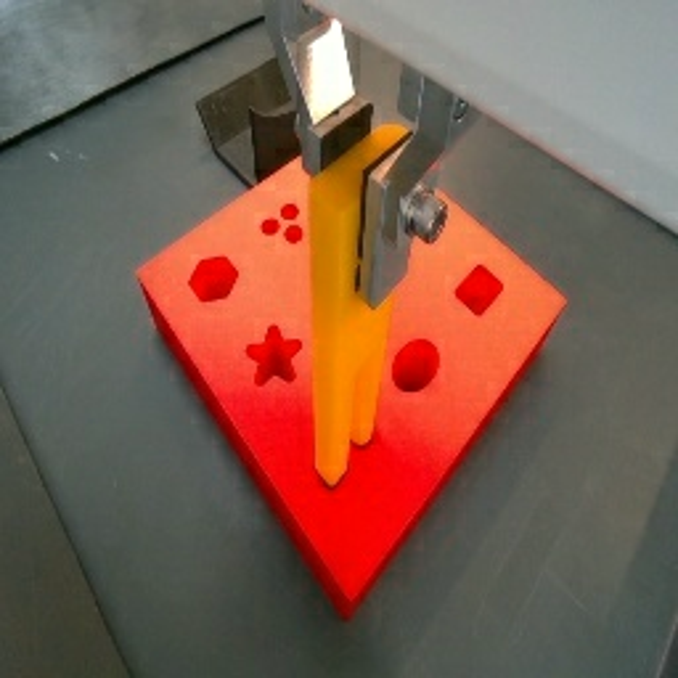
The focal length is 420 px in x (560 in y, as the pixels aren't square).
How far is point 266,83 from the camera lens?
0.46 meters

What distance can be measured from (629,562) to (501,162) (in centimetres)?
31.9

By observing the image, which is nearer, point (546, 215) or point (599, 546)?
point (599, 546)

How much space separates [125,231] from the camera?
1.280 feet

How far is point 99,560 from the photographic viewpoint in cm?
26.1

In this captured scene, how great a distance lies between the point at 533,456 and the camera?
0.991 ft

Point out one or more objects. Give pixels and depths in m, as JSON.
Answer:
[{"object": "bar", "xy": [340, 321], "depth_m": 0.151}, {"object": "red block", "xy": [398, 464], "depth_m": 0.245}]

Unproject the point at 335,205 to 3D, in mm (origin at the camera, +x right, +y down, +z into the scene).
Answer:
(1, -30, 121)

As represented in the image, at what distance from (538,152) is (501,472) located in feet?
1.03

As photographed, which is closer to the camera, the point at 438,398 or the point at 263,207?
the point at 438,398

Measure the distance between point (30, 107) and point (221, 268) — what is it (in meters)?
0.31

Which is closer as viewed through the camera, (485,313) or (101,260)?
(485,313)

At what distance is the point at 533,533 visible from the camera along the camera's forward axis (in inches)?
10.91

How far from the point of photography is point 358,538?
22.5 cm

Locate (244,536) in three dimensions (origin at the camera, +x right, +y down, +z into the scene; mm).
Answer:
(-56, 95, 270)

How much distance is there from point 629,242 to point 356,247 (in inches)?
15.73

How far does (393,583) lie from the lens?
0.854 ft

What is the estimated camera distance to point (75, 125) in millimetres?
462
